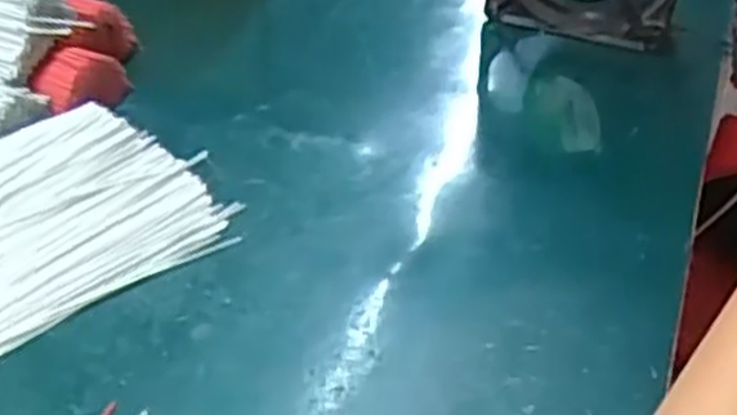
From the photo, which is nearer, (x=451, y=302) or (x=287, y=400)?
(x=287, y=400)

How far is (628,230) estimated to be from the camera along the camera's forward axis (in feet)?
1.516

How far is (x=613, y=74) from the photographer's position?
0.574 m

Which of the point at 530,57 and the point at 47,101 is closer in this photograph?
the point at 47,101

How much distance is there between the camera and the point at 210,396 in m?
0.373

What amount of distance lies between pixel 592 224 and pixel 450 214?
0.076m

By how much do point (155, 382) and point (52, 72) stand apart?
0.195 m

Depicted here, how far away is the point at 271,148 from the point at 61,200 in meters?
0.109

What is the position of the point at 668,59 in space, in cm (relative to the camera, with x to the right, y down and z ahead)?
(19.2, -9.5, 58.0)

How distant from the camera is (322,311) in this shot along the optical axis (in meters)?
0.406

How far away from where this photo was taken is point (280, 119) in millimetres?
507

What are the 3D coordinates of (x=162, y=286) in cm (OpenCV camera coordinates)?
(-9.0, 3.5, 42.0)

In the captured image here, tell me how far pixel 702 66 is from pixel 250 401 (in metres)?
0.377

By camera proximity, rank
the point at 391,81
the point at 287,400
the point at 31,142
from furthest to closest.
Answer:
the point at 391,81 → the point at 31,142 → the point at 287,400

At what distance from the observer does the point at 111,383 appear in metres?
0.380

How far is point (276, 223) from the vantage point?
451 mm

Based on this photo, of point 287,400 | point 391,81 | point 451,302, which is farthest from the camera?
point 391,81

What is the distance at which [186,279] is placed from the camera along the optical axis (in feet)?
1.391

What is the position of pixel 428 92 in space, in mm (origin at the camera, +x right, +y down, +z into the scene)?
(37, -69, 555)

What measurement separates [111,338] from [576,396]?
19.6cm

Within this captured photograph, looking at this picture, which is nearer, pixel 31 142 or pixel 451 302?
pixel 451 302

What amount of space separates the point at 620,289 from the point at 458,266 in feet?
0.251

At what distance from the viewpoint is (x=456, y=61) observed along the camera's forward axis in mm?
594
